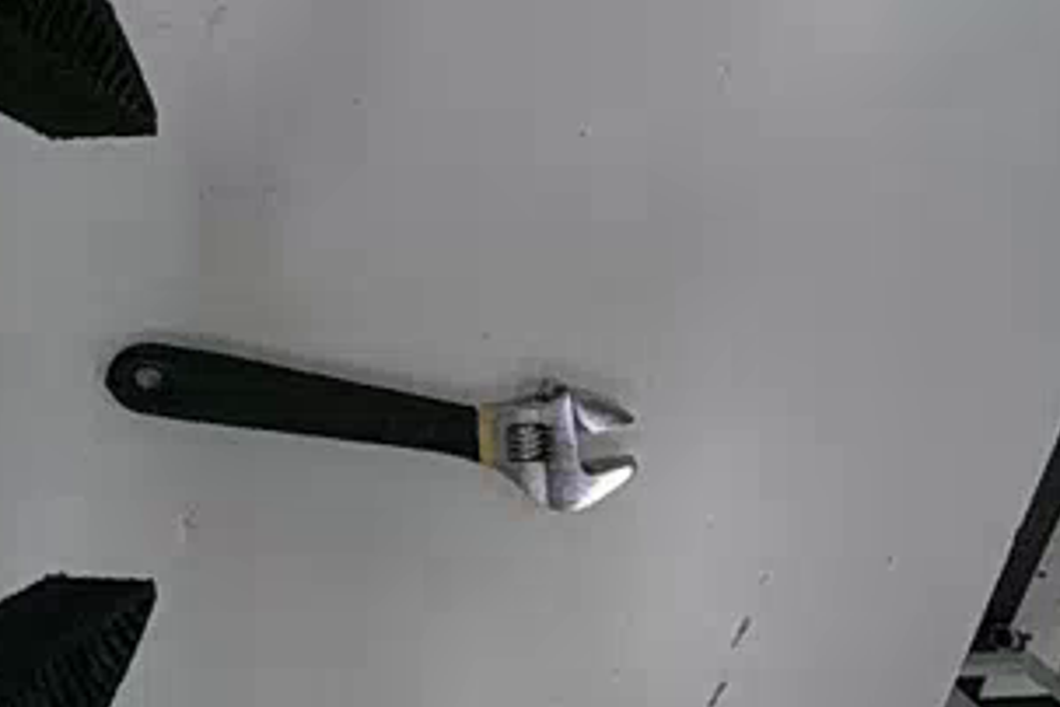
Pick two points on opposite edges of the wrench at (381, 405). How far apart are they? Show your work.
Actual size ≈ 18.7 cm
Endpoints: (135, 347), (635, 465)
Size in pixels = √((635 - 135)² + (465 - 347)²) = 514 px
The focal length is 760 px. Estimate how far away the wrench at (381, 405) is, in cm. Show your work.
Depth = focal length · actual size / size in pixels = 760 · 18.7 / 514 = 27.6 cm
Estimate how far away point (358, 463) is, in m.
0.28
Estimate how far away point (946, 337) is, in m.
0.32
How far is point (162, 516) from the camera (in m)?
0.28
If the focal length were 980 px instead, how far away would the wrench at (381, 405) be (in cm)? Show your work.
Depth = focal length · actual size / size in pixels = 980 · 18.7 / 514 = 35.7 cm
